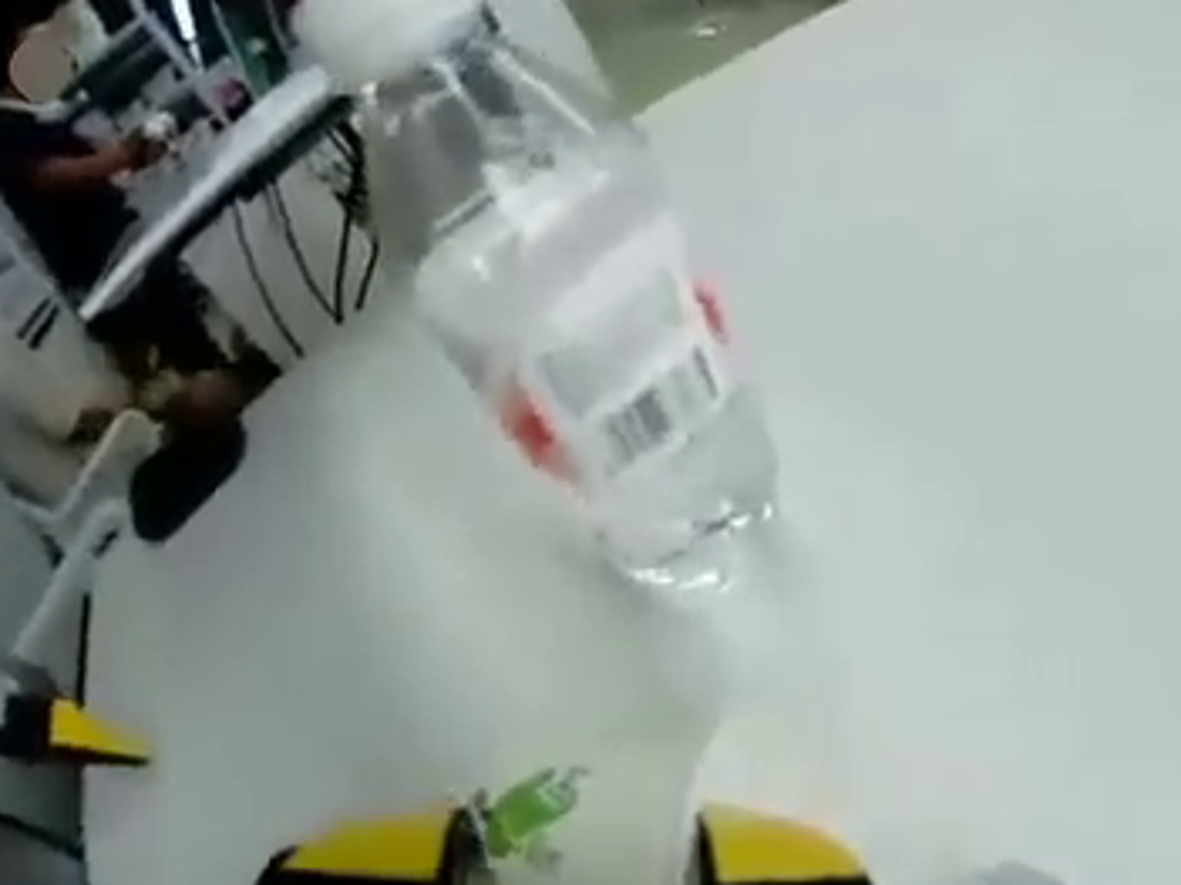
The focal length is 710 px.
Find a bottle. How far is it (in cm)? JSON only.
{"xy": [519, 196], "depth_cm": 11.2}
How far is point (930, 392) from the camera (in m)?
0.204
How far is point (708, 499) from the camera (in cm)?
17.0
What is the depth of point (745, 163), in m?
0.350
